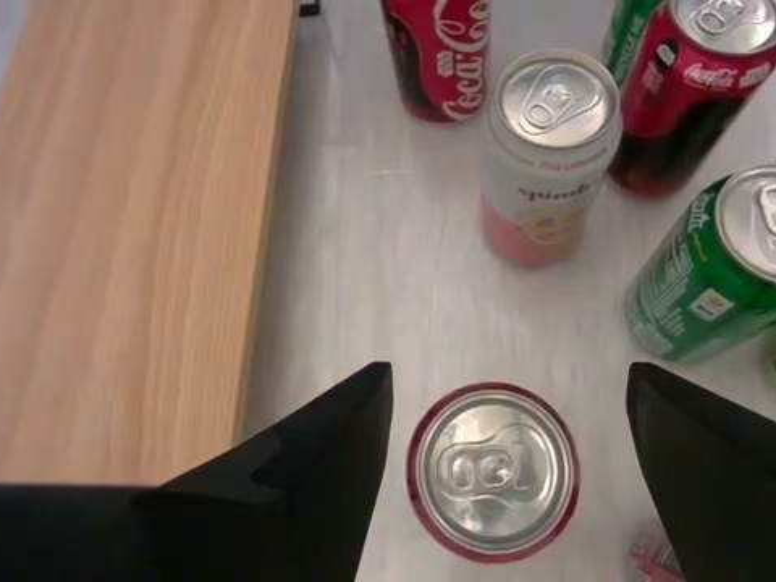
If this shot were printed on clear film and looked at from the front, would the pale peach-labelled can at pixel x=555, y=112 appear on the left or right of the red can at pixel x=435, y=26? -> right
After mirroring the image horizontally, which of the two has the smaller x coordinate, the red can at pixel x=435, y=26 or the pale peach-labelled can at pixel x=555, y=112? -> the pale peach-labelled can
